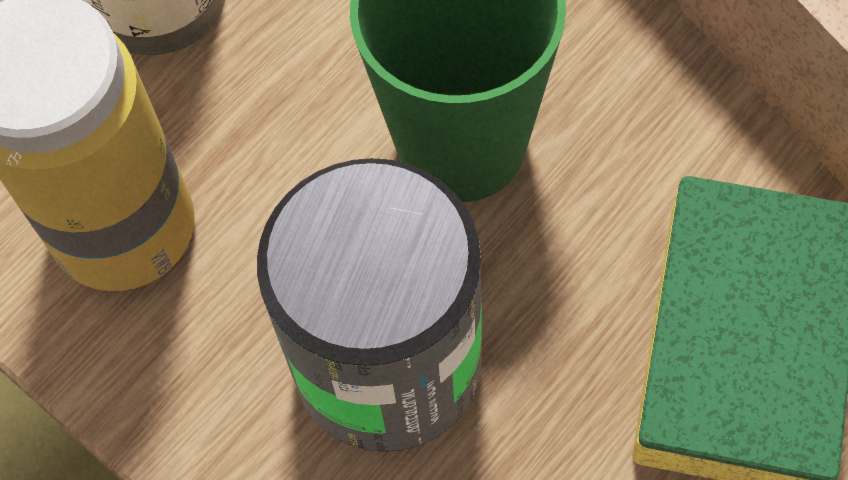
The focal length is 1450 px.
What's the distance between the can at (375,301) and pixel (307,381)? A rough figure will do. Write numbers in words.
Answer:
two inches
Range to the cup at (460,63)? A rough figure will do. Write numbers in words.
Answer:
twenty-four inches
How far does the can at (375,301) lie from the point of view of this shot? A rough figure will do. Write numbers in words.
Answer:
eighteen inches
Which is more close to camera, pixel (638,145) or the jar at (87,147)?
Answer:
the jar at (87,147)
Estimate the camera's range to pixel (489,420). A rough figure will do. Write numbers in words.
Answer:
twenty-two inches
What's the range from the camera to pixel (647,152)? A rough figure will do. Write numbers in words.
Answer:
twenty-four inches
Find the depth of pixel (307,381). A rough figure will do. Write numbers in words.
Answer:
twenty inches
